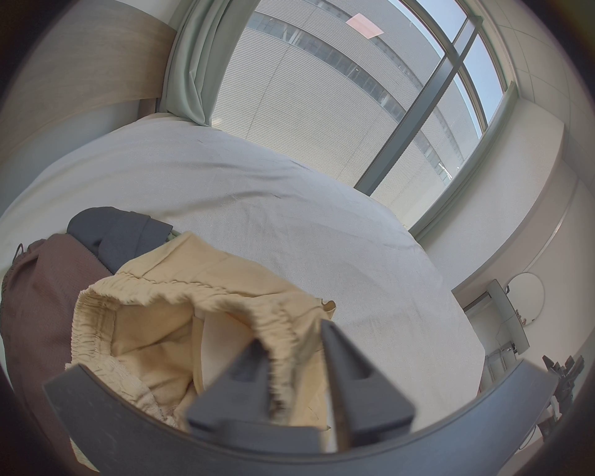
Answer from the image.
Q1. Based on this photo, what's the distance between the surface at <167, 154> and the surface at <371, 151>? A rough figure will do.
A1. 138cm

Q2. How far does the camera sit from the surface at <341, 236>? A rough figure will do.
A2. 49cm

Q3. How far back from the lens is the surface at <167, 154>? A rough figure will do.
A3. 34cm

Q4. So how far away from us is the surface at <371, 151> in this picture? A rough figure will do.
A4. 118cm

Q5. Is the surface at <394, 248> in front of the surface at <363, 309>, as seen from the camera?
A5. no

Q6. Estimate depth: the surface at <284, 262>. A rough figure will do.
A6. 30cm

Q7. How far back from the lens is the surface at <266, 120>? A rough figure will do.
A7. 91cm

